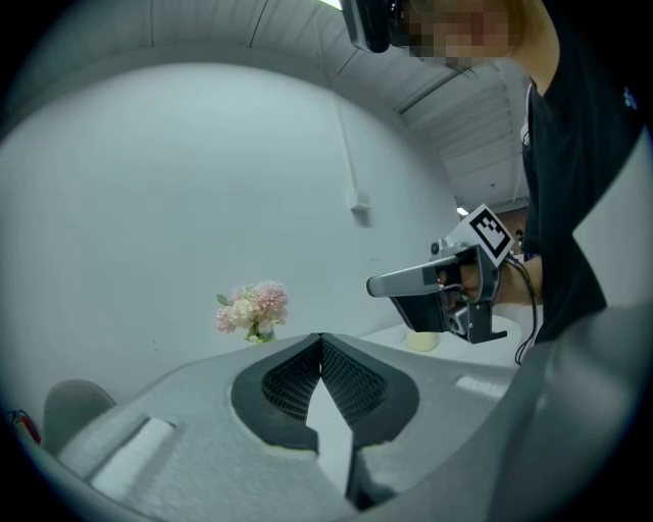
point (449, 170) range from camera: 2148 millimeters
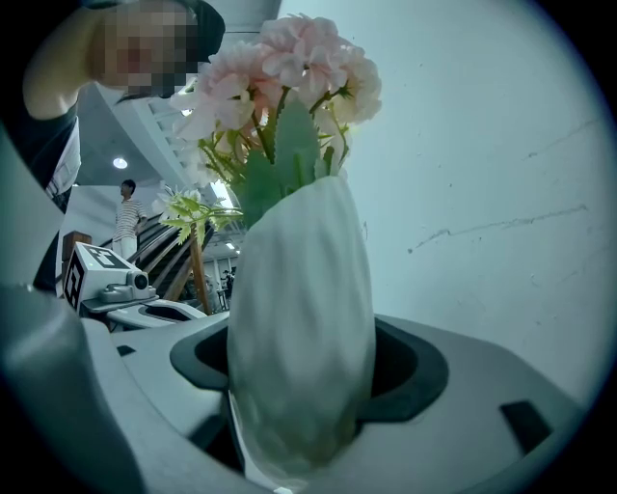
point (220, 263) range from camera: 3629 millimeters
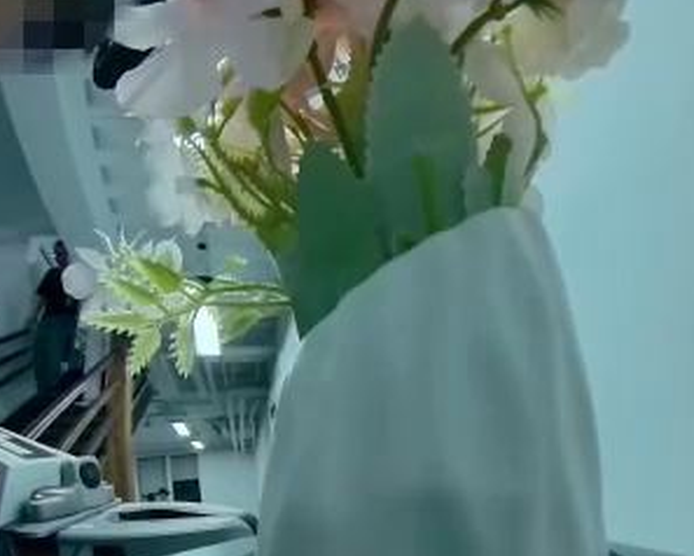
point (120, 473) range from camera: 2359 millimeters
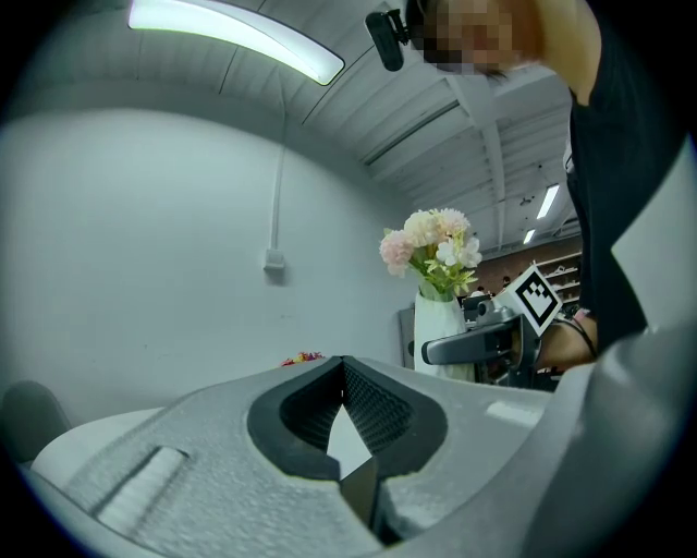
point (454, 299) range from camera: 184 millimeters
